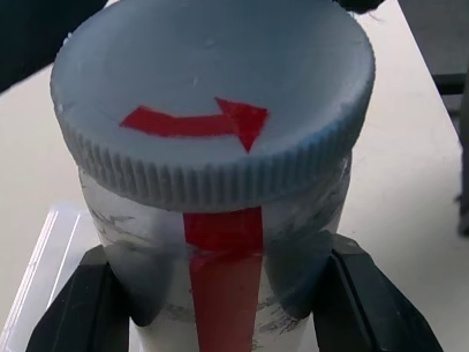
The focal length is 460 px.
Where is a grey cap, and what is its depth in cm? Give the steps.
Position in the image: (209, 95)
Edge pixels: (52, 94), (369, 94)
Span in the image = 369 - 52 = 317 px
Real span ≈ 4.7 cm
Distance from the camera = focal length × real span / span in the image = 460 × 4.7 / 317 = 6.8 cm
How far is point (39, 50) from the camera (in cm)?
9.0
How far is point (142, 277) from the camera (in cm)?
8.6
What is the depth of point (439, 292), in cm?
25.1
